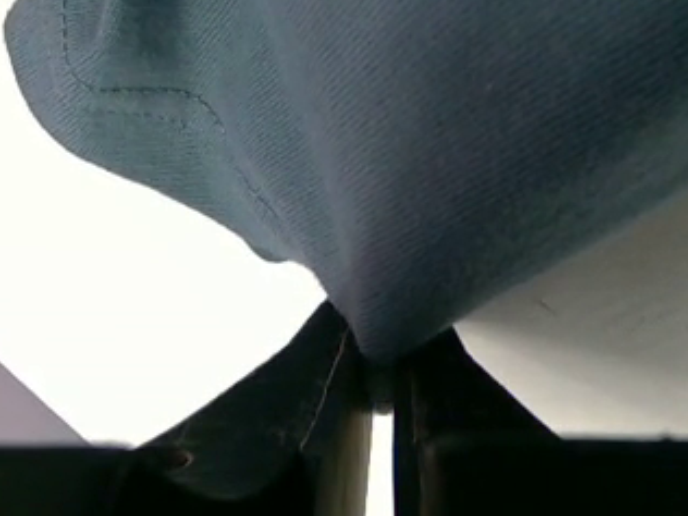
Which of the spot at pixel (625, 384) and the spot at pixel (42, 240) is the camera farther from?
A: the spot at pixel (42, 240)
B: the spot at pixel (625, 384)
A
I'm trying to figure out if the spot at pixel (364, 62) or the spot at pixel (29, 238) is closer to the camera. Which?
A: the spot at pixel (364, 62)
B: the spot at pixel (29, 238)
A
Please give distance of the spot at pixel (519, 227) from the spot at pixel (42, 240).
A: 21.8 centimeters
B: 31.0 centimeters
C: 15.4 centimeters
C
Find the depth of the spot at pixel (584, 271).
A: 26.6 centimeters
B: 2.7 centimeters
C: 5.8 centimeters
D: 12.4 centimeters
D
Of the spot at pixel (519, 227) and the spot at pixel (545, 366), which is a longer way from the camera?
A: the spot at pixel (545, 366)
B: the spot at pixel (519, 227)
A
